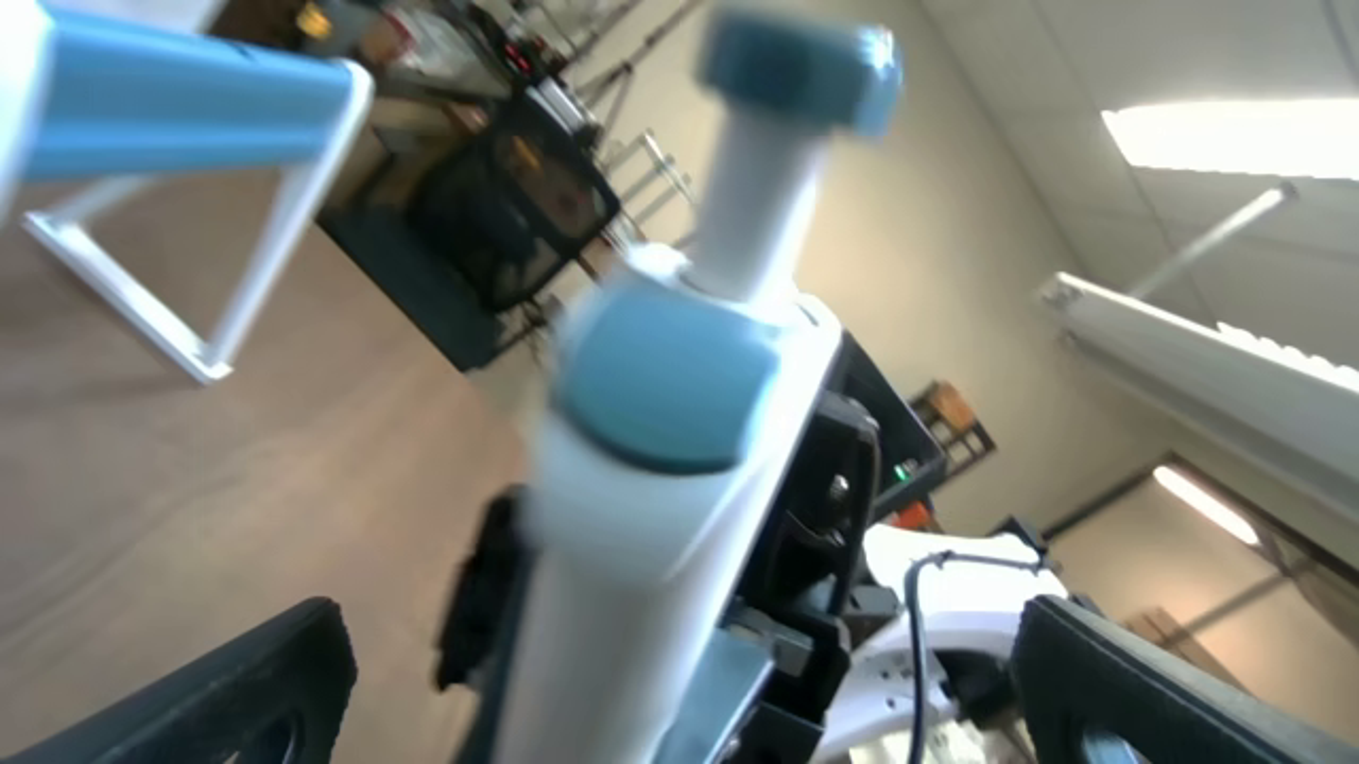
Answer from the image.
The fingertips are 380 millimetres off the tabletop.
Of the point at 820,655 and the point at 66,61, the point at 66,61 is lower.
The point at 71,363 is 0 millimetres above the tabletop.
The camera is 422 millimetres above the tabletop.
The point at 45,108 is 241 millimetres above the tabletop.
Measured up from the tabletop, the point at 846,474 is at 400 millimetres.
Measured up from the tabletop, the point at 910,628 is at 372 millimetres.
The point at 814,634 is 372 millimetres above the tabletop.
